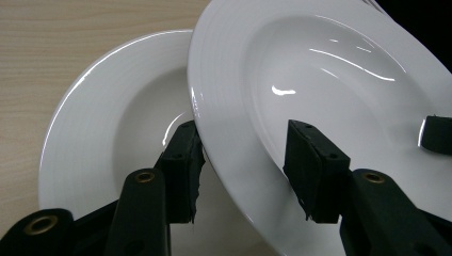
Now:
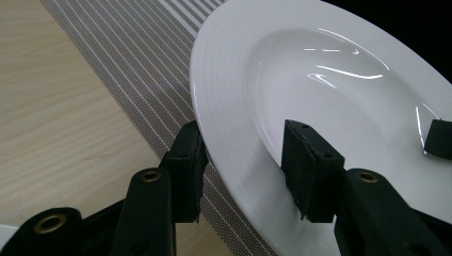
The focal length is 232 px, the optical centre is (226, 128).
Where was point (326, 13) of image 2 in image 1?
out of view
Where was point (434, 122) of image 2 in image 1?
moved
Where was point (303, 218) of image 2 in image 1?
on the gripper
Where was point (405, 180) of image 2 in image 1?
out of view
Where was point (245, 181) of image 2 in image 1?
moved
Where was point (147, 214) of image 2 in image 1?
on the gripper
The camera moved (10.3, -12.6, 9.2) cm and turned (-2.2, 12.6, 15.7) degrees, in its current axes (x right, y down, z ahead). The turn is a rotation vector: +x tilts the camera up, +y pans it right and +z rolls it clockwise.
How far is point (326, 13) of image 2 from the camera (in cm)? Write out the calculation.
In image 1: out of view, so can't triangulate
Depth by eye ≈ 17.9 cm
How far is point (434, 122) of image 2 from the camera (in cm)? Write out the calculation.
In image 1: it moved, so can't triangulate
Depth by eye ≈ 14.6 cm
